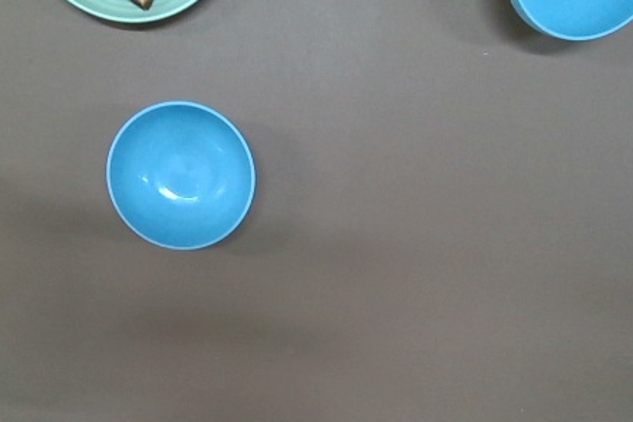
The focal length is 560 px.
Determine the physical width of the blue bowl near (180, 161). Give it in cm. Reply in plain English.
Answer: Somewhere near 13.6 centimeters.
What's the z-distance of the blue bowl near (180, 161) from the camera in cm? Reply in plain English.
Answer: Somewhere near 54.5 centimeters.
